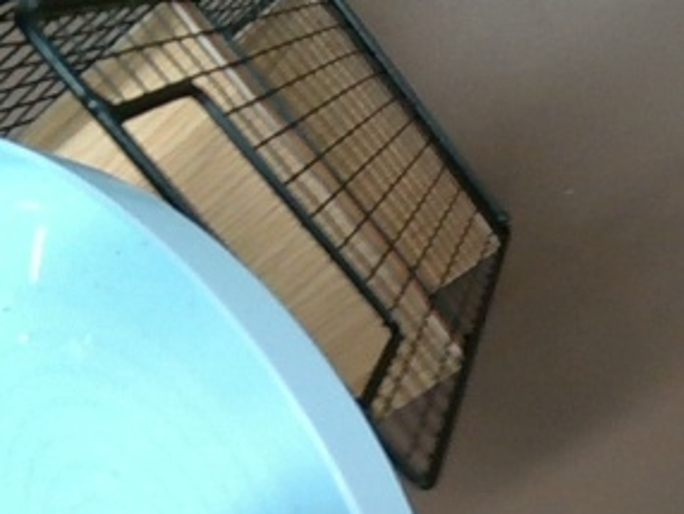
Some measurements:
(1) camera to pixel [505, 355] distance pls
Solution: 0.489 m.
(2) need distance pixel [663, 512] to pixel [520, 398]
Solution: 0.108 m.
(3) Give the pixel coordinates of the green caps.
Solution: I'd need a view that shows the green caps, and this one doesn't.
